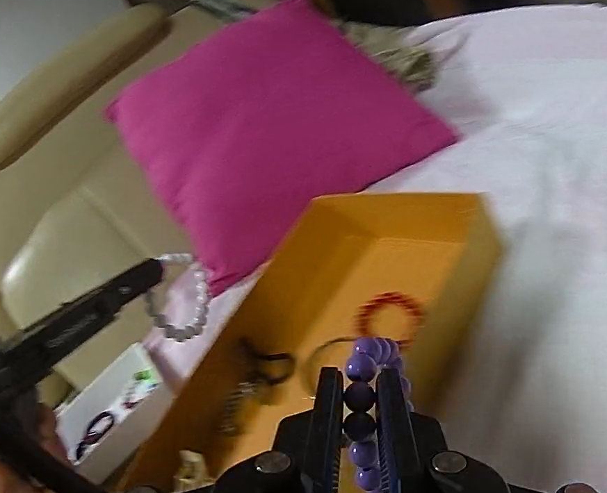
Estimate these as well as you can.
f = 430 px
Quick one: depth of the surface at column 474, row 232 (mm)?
Roughly 292 millimetres.
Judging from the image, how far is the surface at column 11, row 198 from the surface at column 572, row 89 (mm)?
Roughly 915 millimetres.
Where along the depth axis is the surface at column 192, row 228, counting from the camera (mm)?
Roughly 543 millimetres.
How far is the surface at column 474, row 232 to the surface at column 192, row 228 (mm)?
Roughly 367 millimetres.
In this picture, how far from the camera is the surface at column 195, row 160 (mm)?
Roughly 528 millimetres.
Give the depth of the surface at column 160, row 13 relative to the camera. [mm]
Roughly 791 millimetres.
